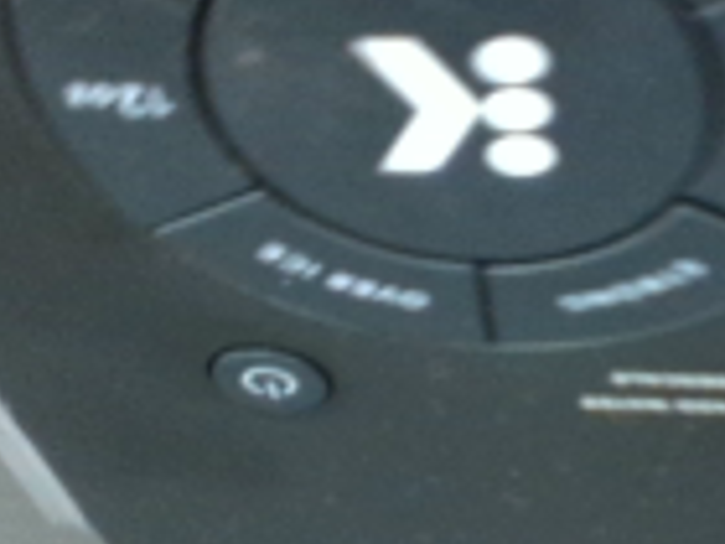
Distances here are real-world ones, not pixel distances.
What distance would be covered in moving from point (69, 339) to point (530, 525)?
5.6 cm

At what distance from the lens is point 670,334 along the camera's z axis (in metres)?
0.144

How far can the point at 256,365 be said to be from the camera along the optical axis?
0.159m

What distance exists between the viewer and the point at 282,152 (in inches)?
5.09

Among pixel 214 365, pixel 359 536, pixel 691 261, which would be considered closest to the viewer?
pixel 691 261

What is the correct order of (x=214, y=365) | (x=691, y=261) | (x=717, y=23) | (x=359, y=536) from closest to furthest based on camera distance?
(x=717, y=23) → (x=691, y=261) → (x=214, y=365) → (x=359, y=536)

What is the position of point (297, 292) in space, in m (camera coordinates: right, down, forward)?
(-0.006, 0.002, 0.145)

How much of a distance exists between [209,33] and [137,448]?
0.070 metres

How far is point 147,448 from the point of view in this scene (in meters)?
0.177

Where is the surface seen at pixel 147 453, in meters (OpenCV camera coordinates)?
(-0.024, 0.020, 0.178)

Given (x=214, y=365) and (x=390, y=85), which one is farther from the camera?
(x=214, y=365)

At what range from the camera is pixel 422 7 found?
0.114 meters

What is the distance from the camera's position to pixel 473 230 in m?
0.134

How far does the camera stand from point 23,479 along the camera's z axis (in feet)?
0.621

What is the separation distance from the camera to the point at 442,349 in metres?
0.151

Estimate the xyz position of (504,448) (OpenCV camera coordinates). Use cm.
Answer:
(1.5, 1.9, 16.7)

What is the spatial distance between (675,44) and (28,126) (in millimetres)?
53

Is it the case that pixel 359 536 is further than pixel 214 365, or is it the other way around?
pixel 359 536

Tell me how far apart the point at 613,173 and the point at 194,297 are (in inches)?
1.75

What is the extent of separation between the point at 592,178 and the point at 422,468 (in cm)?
5.6

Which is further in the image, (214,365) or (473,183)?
(214,365)

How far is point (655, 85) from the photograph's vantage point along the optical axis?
0.116 m

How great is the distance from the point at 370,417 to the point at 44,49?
5.7cm
